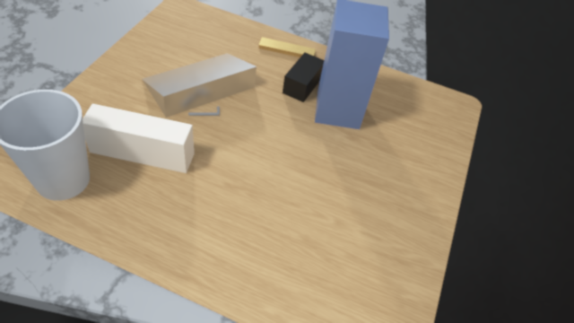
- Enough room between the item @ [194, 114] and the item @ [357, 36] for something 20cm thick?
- nope
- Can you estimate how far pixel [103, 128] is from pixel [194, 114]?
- 13cm
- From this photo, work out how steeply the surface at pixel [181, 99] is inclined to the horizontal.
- 90°
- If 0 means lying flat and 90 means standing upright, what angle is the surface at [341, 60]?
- 90°
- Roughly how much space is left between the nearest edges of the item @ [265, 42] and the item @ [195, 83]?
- 5cm
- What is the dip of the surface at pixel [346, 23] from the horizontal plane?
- 0°
